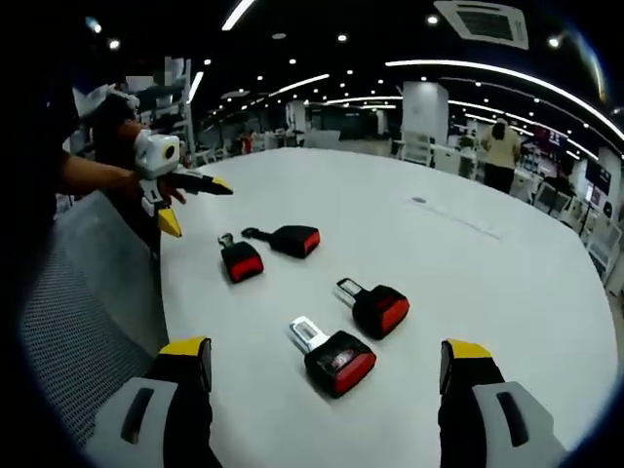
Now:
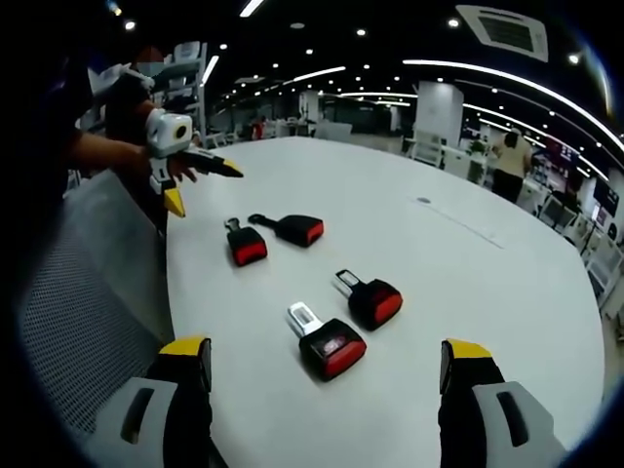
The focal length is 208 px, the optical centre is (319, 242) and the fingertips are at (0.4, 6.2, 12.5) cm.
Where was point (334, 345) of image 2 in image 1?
[342, 359]
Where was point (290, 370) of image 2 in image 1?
[297, 388]
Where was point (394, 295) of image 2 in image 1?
[400, 301]
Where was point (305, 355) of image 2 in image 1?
[312, 372]
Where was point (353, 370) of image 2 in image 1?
[364, 383]
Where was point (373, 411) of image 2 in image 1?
[387, 424]
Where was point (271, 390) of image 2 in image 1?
[279, 409]
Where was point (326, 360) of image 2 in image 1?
[335, 376]
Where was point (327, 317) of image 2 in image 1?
[332, 330]
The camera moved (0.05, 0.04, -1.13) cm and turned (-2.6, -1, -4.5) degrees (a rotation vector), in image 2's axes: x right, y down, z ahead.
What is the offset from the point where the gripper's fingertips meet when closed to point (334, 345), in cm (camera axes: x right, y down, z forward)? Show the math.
Match in image 1: (342, 359)
Lens distortion: too large to triangulate
Depth ≈ 16.6 cm
Right of the camera ≈ 1.3 cm
Down from the camera ≈ 9.0 cm
Offset = (right, down, depth) − fingertips = (1.3, 9.0, 16.6) − (0.4, 6.2, 12.5) = (0.9, 2.8, 4.1) cm
If I closed now, would that point be between the fingertips? no
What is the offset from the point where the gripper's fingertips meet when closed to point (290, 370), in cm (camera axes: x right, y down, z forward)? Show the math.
Match in image 1: (297, 388)
Lens distortion: too large to triangulate
Depth ≈ 17.2 cm
Right of the camera ≈ -2.8 cm
Down from the camera ≈ 12.3 cm
Offset = (right, down, depth) − fingertips = (-2.8, 12.3, 17.2) − (0.4, 6.2, 12.5) = (-3.2, 6.1, 4.7) cm
If I closed now, would that point be between the fingertips? no
